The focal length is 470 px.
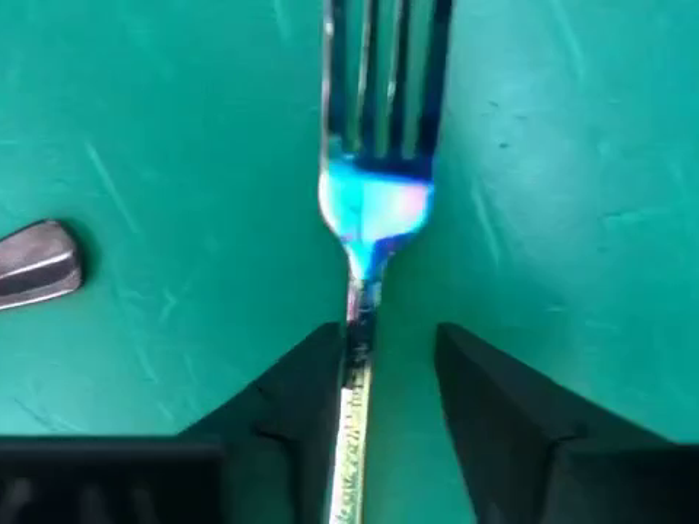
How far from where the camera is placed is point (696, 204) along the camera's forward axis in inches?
3.72

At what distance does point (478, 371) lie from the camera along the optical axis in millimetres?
83

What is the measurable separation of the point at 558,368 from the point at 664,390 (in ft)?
0.08

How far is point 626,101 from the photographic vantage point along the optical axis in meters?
0.09

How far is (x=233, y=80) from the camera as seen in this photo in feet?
0.32

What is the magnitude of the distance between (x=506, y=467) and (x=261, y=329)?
5.7 centimetres

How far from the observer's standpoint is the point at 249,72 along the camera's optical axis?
9.6 cm

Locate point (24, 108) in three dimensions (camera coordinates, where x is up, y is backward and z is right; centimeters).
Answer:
(3.3, -10.0, -7.0)

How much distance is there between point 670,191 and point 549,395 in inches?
2.08

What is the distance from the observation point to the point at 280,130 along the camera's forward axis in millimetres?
98

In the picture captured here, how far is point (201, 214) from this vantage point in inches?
4.01

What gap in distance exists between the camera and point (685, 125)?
9.2 cm

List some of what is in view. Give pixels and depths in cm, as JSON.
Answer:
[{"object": "blue-sheened fork", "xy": [376, 204], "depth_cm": 9.1}]

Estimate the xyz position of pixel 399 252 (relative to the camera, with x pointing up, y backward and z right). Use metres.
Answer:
(0.002, -0.101, 0.011)

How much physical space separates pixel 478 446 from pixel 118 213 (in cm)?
8.9

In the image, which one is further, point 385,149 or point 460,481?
point 460,481
